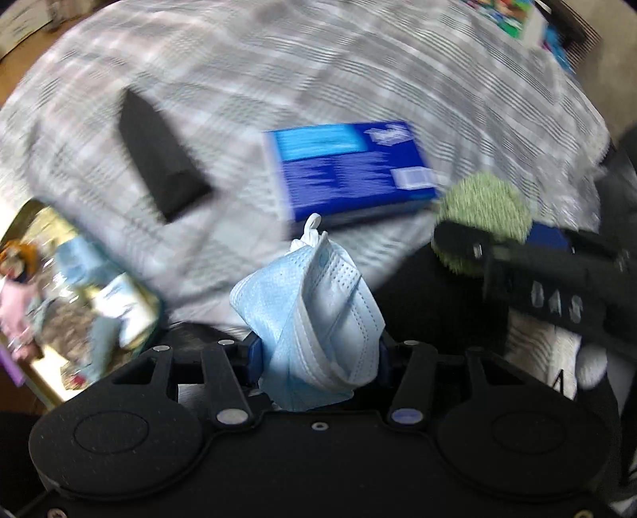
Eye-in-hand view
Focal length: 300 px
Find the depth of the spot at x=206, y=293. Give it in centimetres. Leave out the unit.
27.9

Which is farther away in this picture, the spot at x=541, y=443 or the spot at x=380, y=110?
spot at x=380, y=110

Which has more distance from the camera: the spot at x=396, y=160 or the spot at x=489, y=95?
spot at x=489, y=95

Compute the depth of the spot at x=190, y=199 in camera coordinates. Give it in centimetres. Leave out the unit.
26.4

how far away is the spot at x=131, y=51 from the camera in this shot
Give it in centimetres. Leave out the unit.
34.0

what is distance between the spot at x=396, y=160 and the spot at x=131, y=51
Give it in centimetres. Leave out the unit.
48.9

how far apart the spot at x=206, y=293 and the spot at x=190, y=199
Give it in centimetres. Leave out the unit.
9.4

